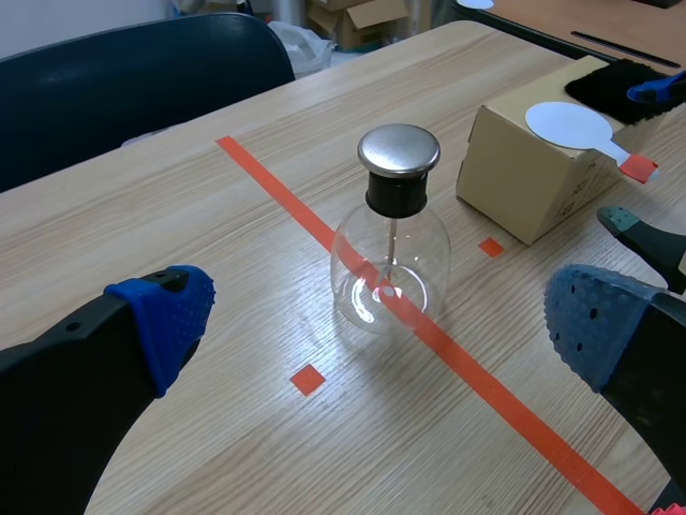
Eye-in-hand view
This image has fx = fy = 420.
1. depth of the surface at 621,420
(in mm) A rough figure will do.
300 mm
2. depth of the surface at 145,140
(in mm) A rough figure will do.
516 mm
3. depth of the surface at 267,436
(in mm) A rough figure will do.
294 mm
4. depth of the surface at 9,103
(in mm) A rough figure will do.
485 mm
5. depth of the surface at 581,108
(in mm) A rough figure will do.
367 mm
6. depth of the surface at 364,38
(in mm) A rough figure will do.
2127 mm
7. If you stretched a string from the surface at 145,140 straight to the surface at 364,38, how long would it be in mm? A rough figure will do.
1929 mm
